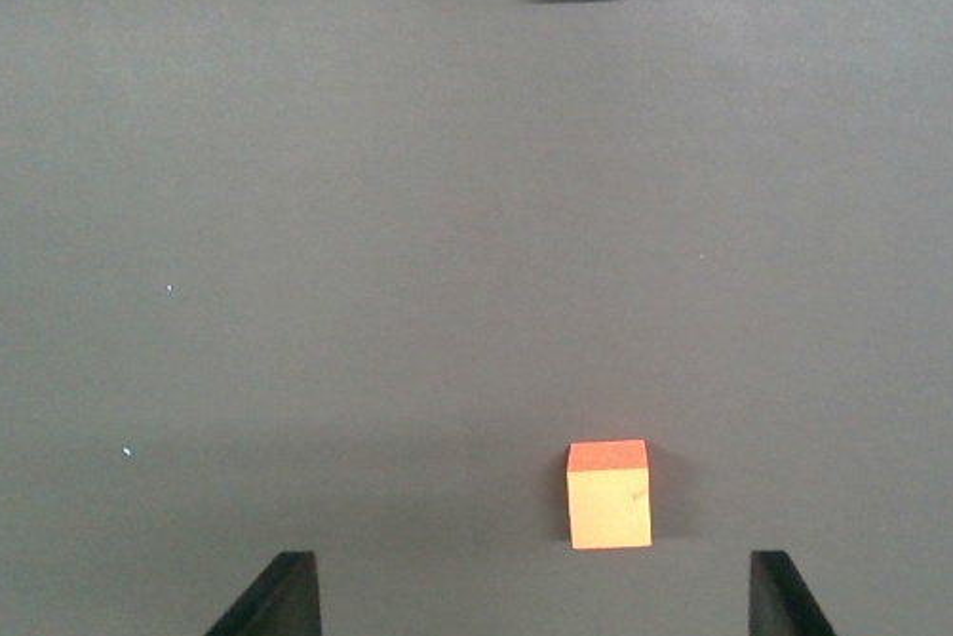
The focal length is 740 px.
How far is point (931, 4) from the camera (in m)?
0.534
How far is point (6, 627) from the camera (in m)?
0.669
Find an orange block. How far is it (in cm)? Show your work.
Position in the image: (607, 471)
Endpoints: (606, 443), (611, 547)
Apparent size = sqrt((611 - 606)^2 + (547 - 443)^2) = 104 px
True size ≈ 8.0 cm
Depth = focal length * true size / apparent size = 740 * 8.0 / 104 = 56.9 cm
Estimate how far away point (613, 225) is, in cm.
57.5
